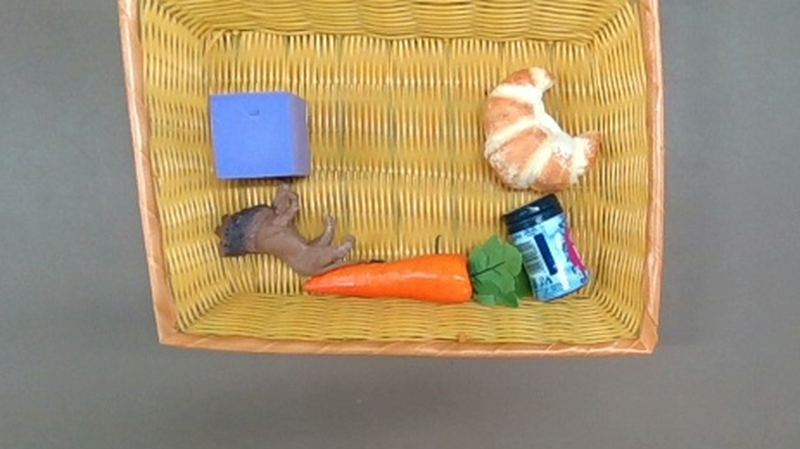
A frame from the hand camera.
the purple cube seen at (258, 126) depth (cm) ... 49.5
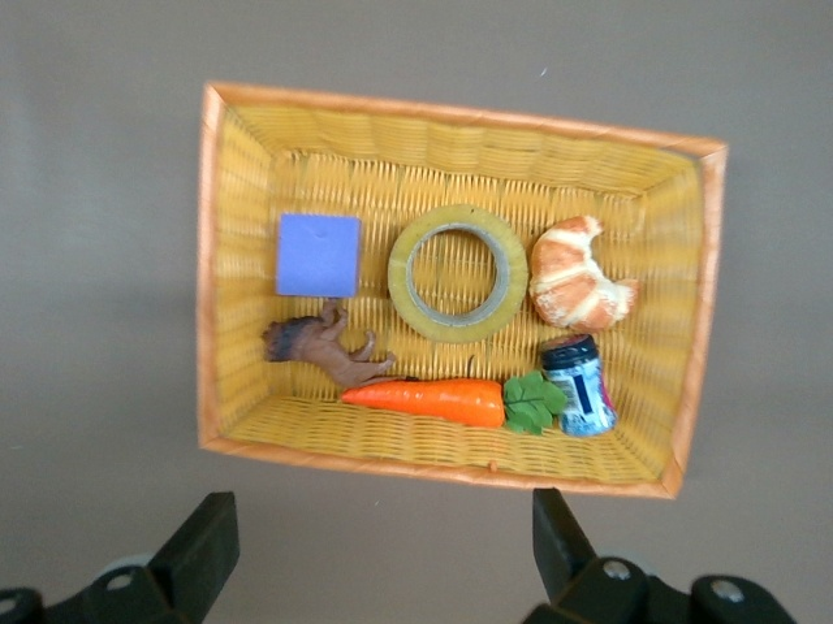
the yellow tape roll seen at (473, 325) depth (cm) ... 40.9
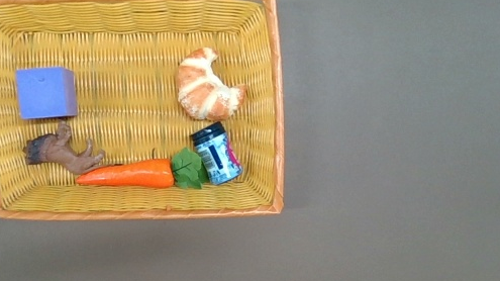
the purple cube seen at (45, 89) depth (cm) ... 49.5
